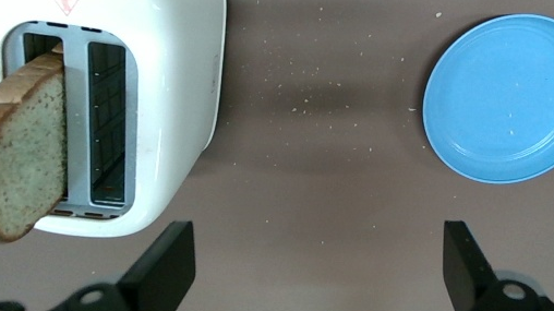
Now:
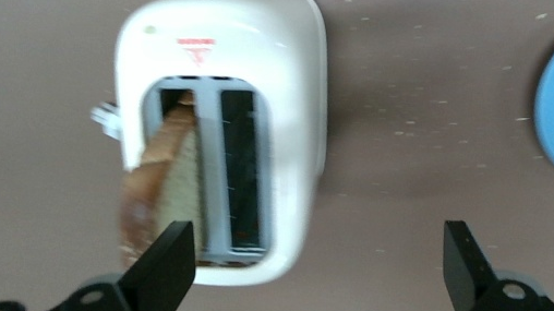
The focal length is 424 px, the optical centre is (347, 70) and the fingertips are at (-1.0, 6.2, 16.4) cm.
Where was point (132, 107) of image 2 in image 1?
out of view
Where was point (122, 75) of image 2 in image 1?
out of view
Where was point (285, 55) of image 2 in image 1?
[160, 17]
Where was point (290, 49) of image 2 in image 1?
[166, 12]
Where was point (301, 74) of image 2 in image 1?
[178, 39]
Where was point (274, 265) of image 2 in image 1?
[133, 220]
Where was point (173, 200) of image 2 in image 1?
[16, 142]
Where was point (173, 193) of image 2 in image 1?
[19, 136]
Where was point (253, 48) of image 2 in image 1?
[126, 5]
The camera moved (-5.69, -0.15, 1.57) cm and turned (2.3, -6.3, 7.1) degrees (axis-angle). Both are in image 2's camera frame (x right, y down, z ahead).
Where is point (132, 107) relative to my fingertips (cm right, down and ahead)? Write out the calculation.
In image 1: out of view, so can't triangulate
Depth: about 28.5 cm
Right of the camera = (x - centre x) * depth / focal length = (132 - 347) * 28.5 / 424 = -14.5 cm
Down from the camera = (y - centre y) * depth / focal length = (107 - 70) * 28.5 / 424 = 2.5 cm
Offset = (right, down, depth) - fingertips = (-14.5, 2.5, 28.5) - (-1.0, 6.2, 16.4) = (-13.5, -3.7, 12.1) cm
Would closing now pinch that exact spot? no
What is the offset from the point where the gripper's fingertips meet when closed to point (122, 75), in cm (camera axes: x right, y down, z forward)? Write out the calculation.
In image 1: out of view, so can't triangulate
Depth: about 27.9 cm
Right of the camera = (x - centre x) * depth / focal length = (122 - 347) * 27.9 / 424 = -14.8 cm
Down from the camera = (y - centre y) * depth / focal length = (75 - 70) * 27.9 / 424 = 0.3 cm
Offset = (right, down, depth) - fingertips = (-14.8, 0.3, 27.9) - (-1.0, 6.2, 16.4) = (-13.8, -5.9, 11.5) cm
Would closing now pinch that exact spot? no
